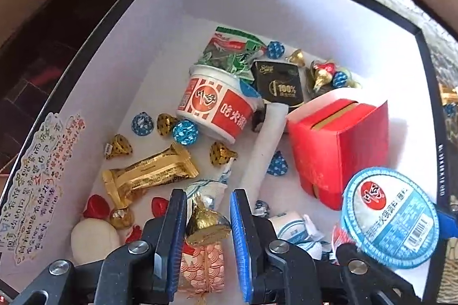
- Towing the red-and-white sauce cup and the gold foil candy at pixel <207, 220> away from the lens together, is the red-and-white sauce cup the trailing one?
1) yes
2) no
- 2
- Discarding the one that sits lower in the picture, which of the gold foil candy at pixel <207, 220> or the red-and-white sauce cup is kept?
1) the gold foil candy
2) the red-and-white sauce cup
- 2
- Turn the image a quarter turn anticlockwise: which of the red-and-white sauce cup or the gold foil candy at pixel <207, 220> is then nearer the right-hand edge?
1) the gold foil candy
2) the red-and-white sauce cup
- 1
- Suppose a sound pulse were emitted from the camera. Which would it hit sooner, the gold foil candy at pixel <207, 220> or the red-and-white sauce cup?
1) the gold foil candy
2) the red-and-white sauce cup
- 1
